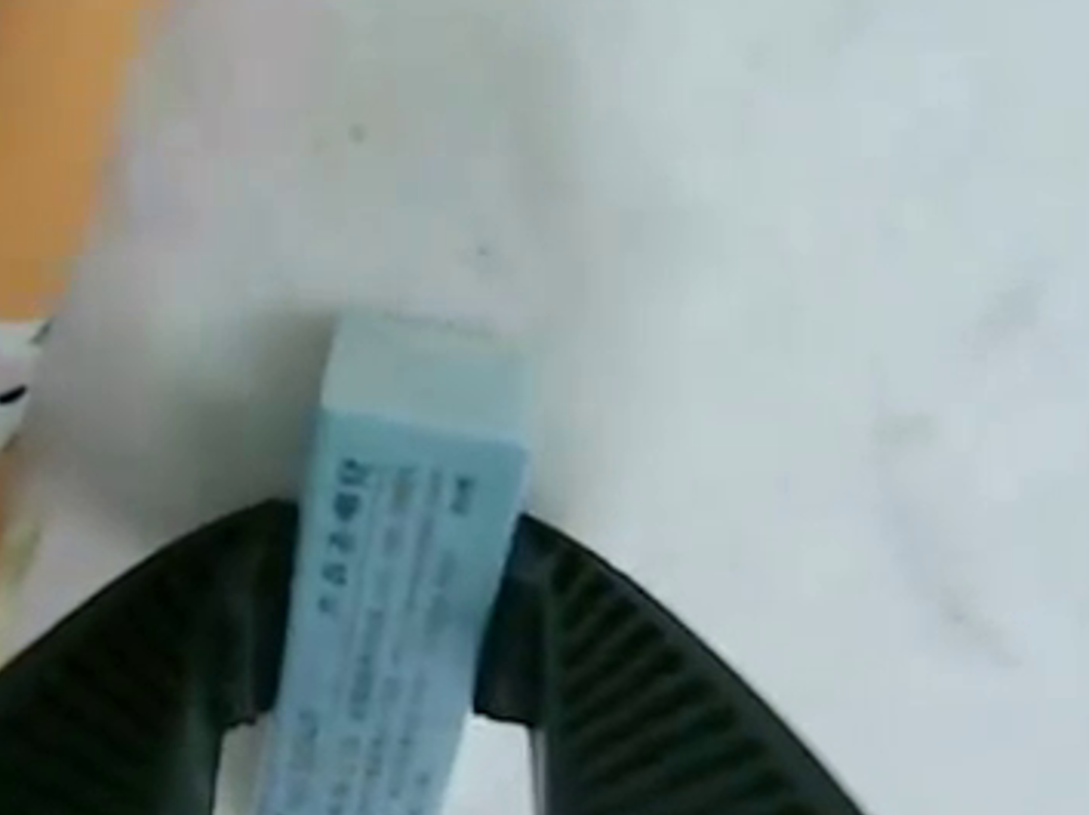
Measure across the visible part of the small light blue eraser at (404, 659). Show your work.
Actual size ≈ 1.8 cm
Edges: (288, 638), (476, 673)
Size in pixels = √((476 - 288)² + (673 - 638)²) = 191 px
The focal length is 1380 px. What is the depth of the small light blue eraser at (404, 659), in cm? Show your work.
Distance from the camera = focal length × actual size / size in pixels = 1380 × 1.8 / 191 = 13.0 cm
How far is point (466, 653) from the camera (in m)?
0.128
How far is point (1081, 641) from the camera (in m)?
0.149
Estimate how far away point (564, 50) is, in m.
0.125
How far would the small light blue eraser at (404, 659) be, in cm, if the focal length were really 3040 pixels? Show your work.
Distance from the camera = focal length × actual size / size in pixels = 3040 × 1.8 / 191 = 28.6 cm
